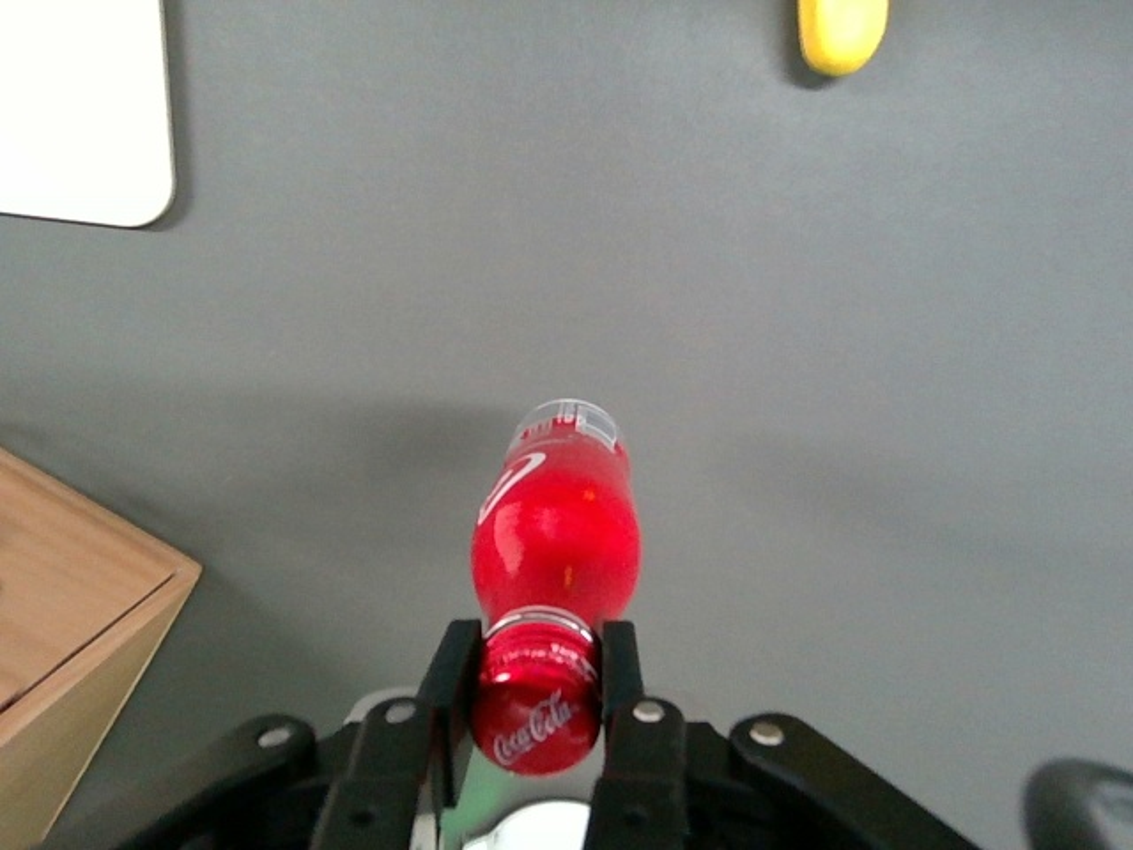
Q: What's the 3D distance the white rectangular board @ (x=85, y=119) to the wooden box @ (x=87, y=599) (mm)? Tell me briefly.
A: That's roughly 330 millimetres.
